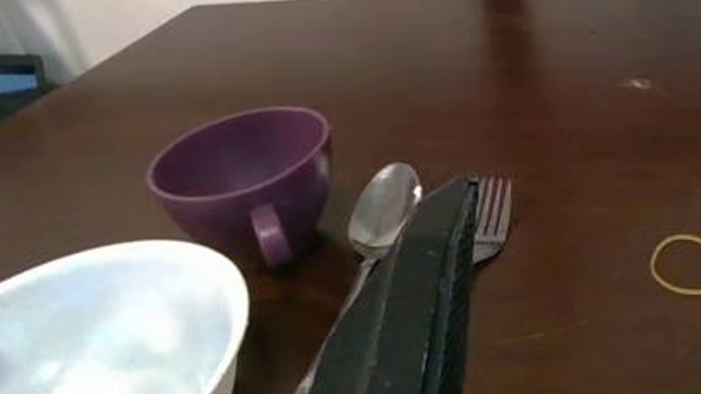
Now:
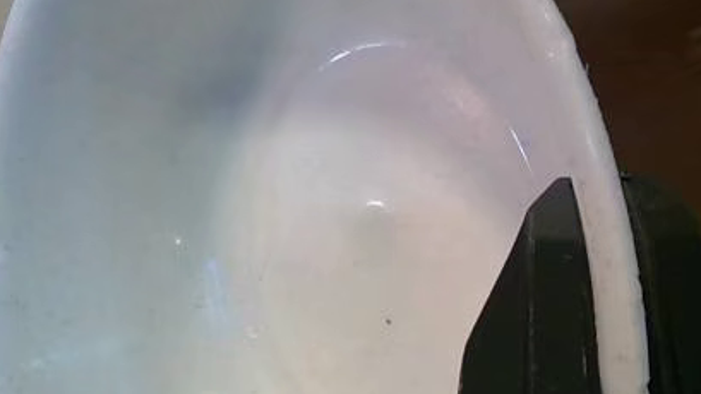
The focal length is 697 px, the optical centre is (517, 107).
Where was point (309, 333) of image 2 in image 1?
out of view
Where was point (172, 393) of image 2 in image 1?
out of view
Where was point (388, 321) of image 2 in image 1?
out of view
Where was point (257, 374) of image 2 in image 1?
out of view
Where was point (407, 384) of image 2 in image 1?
out of view
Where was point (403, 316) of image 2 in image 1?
out of view
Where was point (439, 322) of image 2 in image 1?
out of view
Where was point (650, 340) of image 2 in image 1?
on the gripper
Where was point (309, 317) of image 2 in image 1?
out of view
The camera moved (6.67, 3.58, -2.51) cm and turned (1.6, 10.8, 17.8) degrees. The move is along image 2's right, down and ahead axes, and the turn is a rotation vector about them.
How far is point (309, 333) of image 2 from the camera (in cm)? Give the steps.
Same point in image 1: out of view, so can't triangulate
Depth: about 14.3 cm
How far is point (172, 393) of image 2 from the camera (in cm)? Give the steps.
Same point in image 1: out of view, so can't triangulate
Depth: about 15.2 cm
